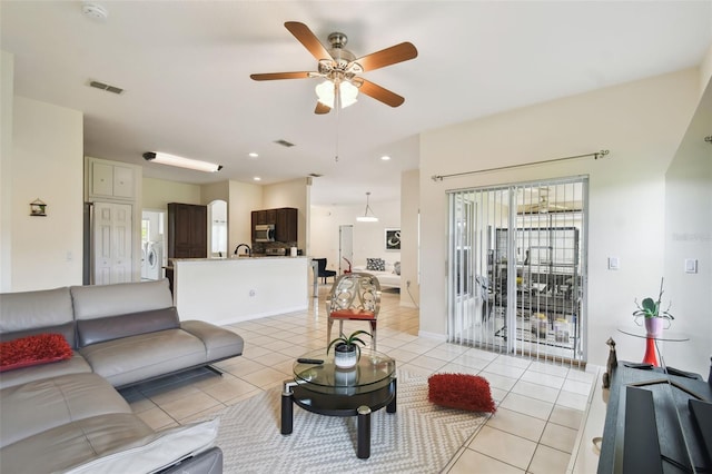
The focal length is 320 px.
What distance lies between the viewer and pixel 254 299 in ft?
17.7

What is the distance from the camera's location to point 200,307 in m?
4.68

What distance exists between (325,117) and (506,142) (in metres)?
2.16

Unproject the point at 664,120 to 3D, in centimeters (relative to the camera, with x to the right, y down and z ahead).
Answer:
(275, -104, 283)

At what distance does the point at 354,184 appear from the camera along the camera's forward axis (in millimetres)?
7965

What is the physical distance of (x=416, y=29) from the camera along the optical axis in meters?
2.27

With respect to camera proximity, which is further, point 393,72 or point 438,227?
point 438,227

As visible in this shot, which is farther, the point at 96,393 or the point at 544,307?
the point at 544,307

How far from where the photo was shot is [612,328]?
3045 mm

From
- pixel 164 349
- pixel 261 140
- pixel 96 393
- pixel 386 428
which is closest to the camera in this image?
pixel 96 393

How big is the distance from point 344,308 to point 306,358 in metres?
1.59

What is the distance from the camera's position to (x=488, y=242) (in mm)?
3869

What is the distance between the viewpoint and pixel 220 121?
4043 mm

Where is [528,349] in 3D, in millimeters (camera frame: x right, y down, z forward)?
(1947, 1271, 3570)

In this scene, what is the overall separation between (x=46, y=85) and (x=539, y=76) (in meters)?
4.70

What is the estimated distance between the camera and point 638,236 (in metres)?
2.92

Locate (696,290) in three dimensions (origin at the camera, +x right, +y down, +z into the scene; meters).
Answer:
(1.50, 0.24, 1.39)

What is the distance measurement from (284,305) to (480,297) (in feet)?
11.3

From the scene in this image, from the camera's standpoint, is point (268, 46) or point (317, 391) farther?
point (268, 46)

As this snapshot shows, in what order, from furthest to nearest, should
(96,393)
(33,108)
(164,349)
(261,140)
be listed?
(261,140), (33,108), (164,349), (96,393)

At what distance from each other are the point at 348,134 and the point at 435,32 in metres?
2.25

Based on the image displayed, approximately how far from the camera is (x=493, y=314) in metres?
3.90

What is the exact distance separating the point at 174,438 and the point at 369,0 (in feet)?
7.92
